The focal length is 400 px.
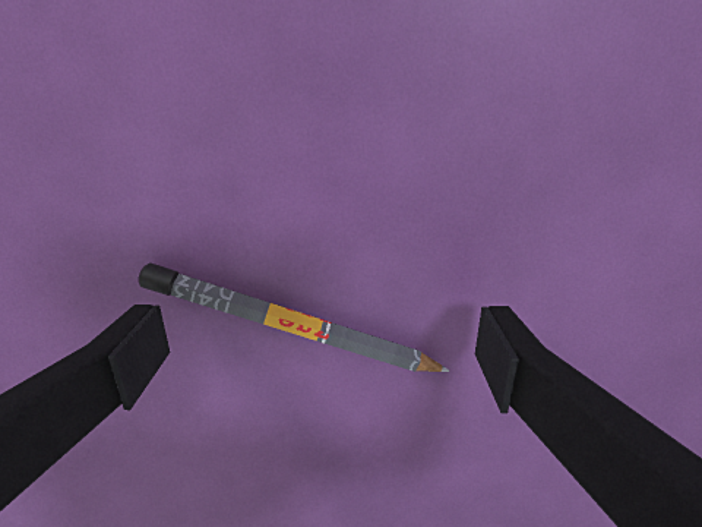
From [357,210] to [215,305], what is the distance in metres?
0.052

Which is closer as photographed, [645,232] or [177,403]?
[645,232]

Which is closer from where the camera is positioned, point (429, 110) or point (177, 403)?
point (429, 110)

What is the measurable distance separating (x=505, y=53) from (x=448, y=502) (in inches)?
6.63

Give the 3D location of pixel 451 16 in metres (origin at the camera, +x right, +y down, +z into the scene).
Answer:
(0.024, -0.060, 0.099)

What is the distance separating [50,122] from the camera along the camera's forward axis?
109 millimetres

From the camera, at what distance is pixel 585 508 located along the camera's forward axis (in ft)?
0.564

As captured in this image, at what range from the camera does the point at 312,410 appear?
150 mm

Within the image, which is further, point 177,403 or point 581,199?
point 177,403

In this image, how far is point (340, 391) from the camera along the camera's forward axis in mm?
147

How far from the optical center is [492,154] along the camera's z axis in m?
0.112

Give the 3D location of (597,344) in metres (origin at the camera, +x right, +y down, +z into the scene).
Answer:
(0.083, 0.027, 0.138)

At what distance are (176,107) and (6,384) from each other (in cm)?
12.3

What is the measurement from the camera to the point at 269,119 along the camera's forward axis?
108mm

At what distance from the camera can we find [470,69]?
103 mm

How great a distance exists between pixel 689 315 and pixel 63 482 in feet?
0.802

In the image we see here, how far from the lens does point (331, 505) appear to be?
172 mm
